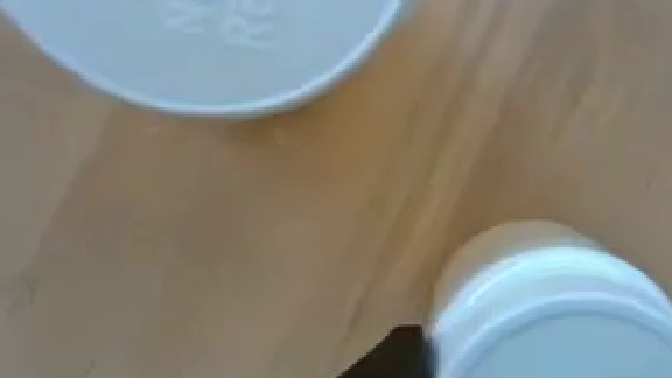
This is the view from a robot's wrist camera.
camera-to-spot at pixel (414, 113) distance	14.6 centimeters.
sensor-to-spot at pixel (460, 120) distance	14.7 centimeters.
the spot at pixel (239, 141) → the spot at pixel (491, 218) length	5.0 centimeters.
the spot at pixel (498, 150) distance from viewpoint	14.8 centimeters.
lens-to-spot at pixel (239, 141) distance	14.5 centimeters.
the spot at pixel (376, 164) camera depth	14.6 centimeters.
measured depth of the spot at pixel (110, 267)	14.5 centimeters.
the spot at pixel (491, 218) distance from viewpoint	14.8 centimeters.
